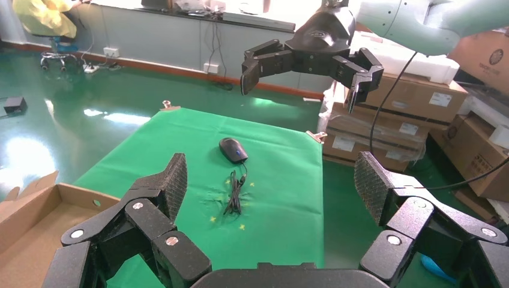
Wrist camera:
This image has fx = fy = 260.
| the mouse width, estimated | 5.4cm. |
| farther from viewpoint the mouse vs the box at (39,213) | The mouse. |
